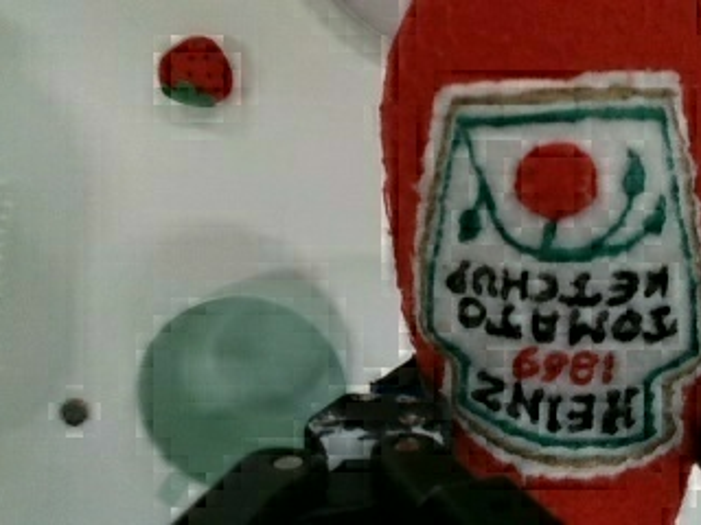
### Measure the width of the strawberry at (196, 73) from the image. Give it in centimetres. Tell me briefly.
Close to 4.6 centimeters.

